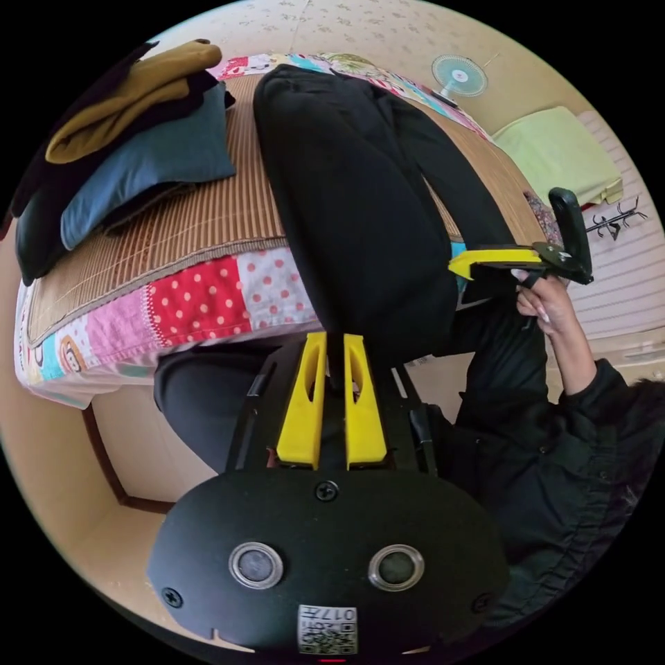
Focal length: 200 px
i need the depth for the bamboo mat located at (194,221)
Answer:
193 mm
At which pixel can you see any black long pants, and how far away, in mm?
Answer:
(346,208), 221 mm
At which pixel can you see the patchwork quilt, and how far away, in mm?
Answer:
(208,298), 204 mm
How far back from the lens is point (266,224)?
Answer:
212 mm
